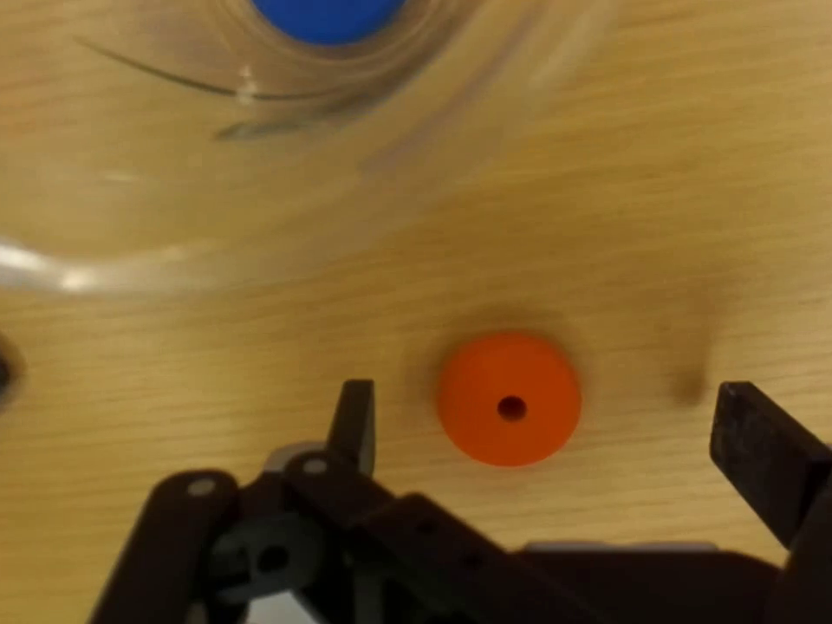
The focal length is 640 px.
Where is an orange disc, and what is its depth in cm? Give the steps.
Position in the image: (510, 391)
Opposite edges: (437, 399), (581, 399)
Size in pixels = 581 - 437 = 144 px
Physical size: about 3.8 cm
Distance from the camera = focal length * physical size / size in pixels = 640 * 3.8 / 144 = 16.9 cm
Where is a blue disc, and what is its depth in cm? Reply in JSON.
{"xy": [333, 29], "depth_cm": 13.8}
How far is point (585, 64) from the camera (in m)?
0.143
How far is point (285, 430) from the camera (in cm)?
18.3
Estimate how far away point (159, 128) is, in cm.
15.5
